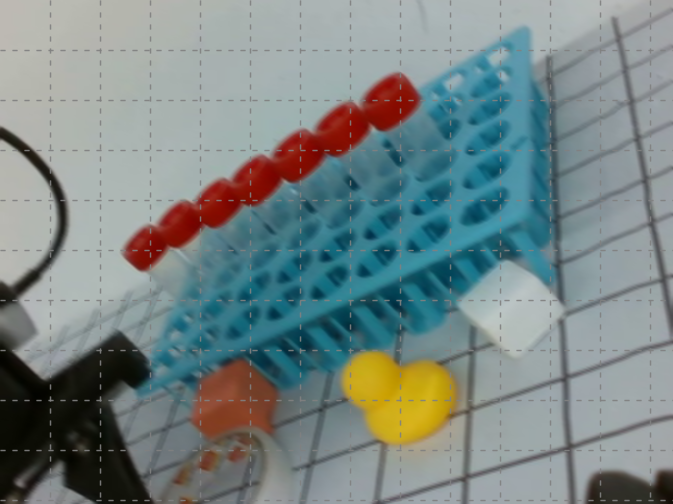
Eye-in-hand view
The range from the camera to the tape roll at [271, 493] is 415 millimetres.
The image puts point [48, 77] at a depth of 660 millimetres.
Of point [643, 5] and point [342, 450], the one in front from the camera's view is point [342, 450].
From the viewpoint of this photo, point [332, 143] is 463 millimetres away.
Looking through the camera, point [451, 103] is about 523 millimetres away.
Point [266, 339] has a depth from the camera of 465 millimetres.
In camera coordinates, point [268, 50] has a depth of 621 millimetres.
